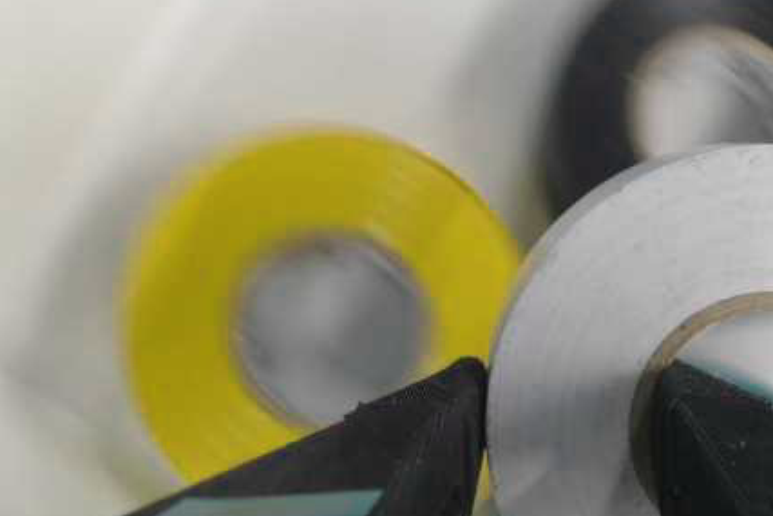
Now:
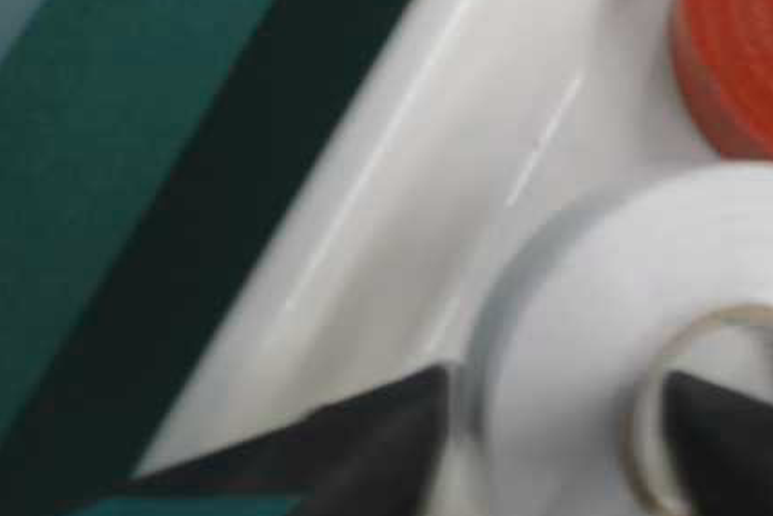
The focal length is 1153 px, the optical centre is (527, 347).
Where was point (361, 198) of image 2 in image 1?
out of view
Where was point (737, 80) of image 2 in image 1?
out of view
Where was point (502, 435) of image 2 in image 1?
moved
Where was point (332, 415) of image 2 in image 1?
on the gripper
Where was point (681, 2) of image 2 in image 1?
out of view
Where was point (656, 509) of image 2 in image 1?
moved
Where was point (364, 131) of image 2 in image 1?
out of view
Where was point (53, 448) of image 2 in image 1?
out of view
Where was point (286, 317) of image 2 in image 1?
out of view
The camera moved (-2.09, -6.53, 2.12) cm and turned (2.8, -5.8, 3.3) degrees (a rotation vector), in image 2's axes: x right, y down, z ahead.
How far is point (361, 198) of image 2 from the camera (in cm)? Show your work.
In image 1: out of view, so can't triangulate
Estimated depth: about 17.8 cm
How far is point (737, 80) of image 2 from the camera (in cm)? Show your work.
In image 1: out of view, so can't triangulate
Estimated depth: about 21.2 cm
